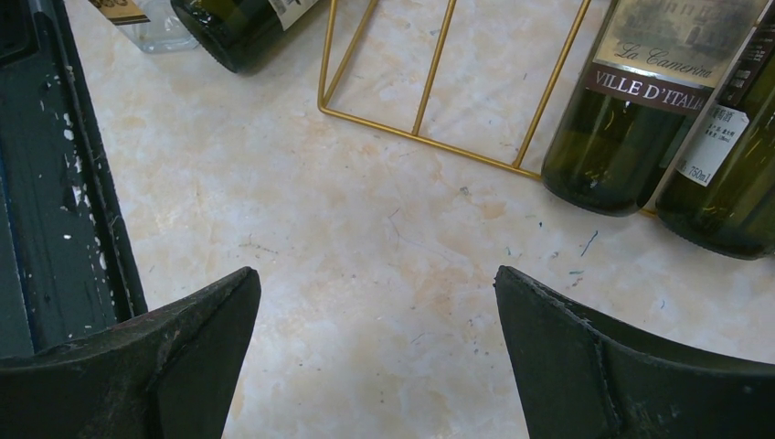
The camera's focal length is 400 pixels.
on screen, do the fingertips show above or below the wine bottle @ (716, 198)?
below
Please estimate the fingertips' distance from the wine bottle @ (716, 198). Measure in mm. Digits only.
230
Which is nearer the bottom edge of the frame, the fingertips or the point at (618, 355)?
the point at (618, 355)
